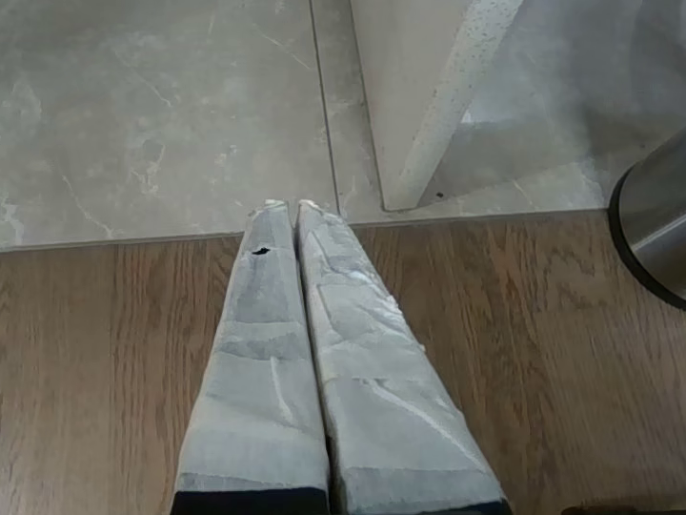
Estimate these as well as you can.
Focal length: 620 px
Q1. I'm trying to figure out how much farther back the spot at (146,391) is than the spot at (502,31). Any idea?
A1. 7 inches

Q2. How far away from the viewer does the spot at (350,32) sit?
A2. 37 inches

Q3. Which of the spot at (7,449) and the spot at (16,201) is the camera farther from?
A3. The spot at (16,201)

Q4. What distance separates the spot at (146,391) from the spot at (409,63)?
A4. 18 inches

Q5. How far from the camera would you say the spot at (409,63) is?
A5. 26 inches

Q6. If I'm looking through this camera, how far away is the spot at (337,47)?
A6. 36 inches

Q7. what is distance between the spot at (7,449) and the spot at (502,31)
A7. 26 inches

